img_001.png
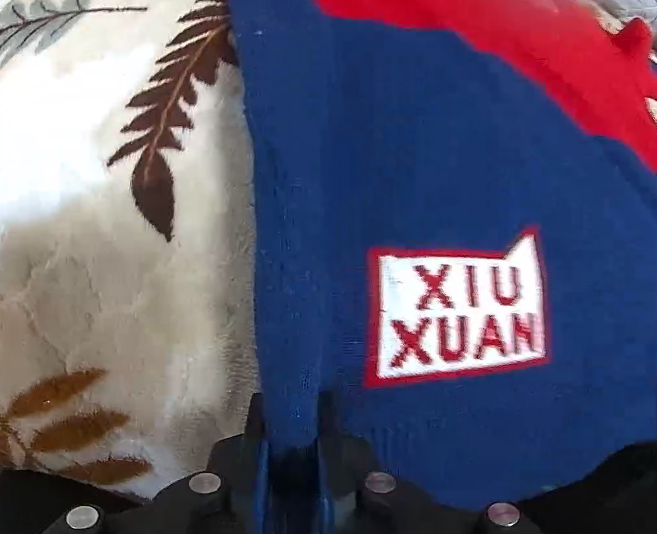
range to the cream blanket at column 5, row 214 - 10.3 cm
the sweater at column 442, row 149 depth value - 14.2 cm
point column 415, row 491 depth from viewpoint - 7.2 cm
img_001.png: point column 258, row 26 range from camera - 13.7 cm
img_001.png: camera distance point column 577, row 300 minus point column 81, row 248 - 3.0 cm
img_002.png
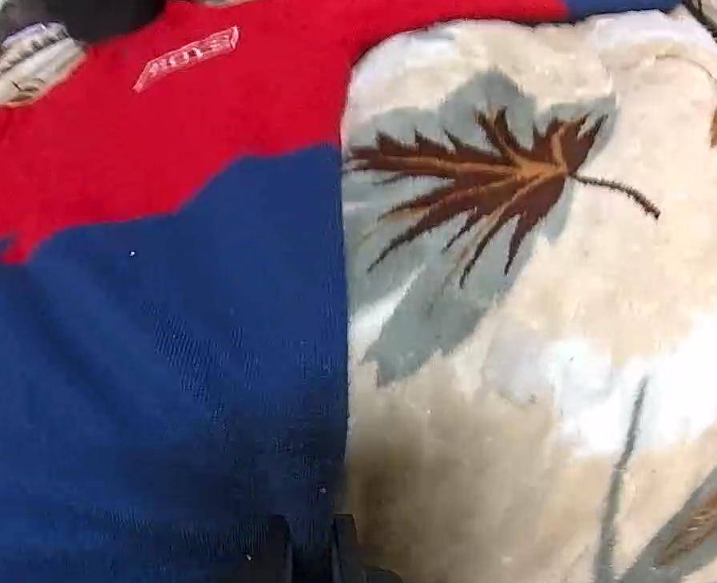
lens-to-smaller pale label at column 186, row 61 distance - 33.9 cm
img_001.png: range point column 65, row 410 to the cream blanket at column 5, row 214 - 7.0 cm
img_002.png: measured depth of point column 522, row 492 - 11.5 cm
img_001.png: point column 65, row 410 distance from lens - 10.2 cm
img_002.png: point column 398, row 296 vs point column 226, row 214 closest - point column 398, row 296
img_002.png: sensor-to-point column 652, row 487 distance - 10.1 cm
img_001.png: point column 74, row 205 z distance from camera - 11.2 cm
